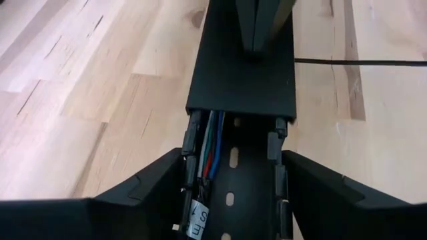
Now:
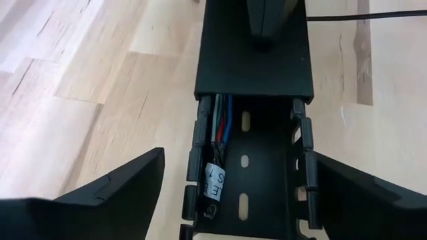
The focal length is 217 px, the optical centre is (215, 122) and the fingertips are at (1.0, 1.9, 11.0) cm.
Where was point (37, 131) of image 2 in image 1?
[41, 149]
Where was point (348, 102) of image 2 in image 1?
[343, 118]
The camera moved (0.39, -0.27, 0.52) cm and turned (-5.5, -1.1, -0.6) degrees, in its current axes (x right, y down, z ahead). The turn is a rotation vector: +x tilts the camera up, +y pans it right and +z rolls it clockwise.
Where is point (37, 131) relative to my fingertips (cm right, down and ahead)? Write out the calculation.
Same point in image 1: (41, 149)
Lens distortion: small
Without the rotation = (41, 149) rotated by (5.5, 1.1, 0.6) degrees = (49, 126)
Shift in x = 49 − 37 = 12 px
Pixels from centre = 49 − 215 = -166 px
Depth = (focal length × move right − pixels from centre × move ahead) ÷ shift = (217 × 0.39 − (-166) × 0.52) ÷ 12 = (84.63 − (-86.32)) ÷ 12 = 170.95 ÷ 12 = 14.2 cm
Right of the camera ≈ -11.8 cm
Down from the camera ≈ 0.6 cm
Offset = (right, down, depth) − fingertips = (-11.8, 0.6, 14.2) − (1.0, 1.9, 11.0) = (-12.8, -1.3, 3.2) cm
Would the fingertips close on that exact spot? no
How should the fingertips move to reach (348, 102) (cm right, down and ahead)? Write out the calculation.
Same point in image 1: (343, 118)
Lens distortion: small
Without the rotation = (343, 118) rotated by (5.5, 1.1, 0.6) degrees = (350, 98)
Shift in y = 98 − 102 = -4 px, too small to triangulate
Depth by eye ≈ 13.3 cm
Right of the camera ≈ 8.3 cm
Down from the camera ≈ -1.2 cm
Offset = (right, down, depth) − fingertips = (8.3, -1.2, 13.3) − (1.0, 1.9, 11.0) = (7.3, -3.1, 2.3) cm
Would the fingertips close on that exact spot? no
